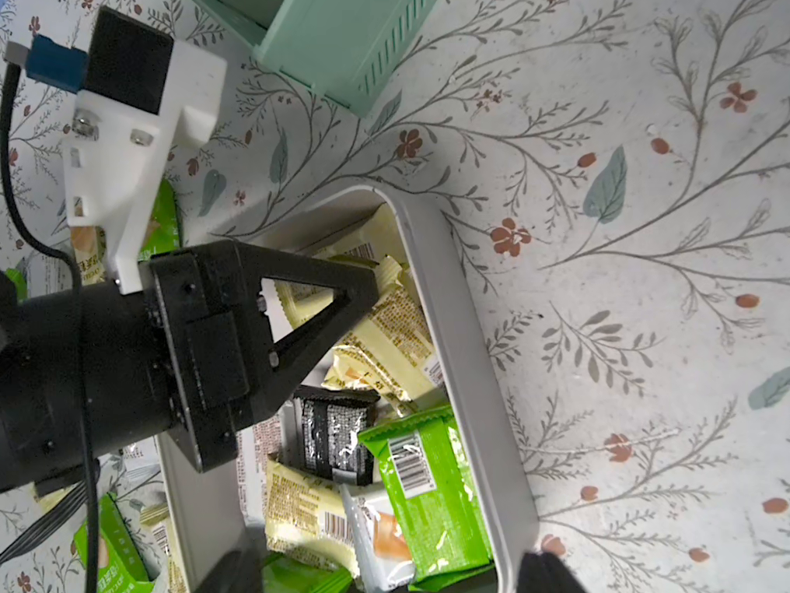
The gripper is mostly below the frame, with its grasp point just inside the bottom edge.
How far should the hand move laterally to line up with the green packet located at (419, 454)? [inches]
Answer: Right: 0.4in.
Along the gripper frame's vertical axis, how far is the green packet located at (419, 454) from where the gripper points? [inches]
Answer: Down: 3.2in.
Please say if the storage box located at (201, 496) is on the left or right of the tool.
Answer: Left.
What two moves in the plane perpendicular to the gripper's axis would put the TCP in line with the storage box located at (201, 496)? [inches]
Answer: Left: 4.6in, then down: 6.3in.
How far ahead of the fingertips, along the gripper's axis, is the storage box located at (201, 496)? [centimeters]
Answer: 16.5cm.
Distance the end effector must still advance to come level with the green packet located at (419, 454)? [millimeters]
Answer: 115mm.
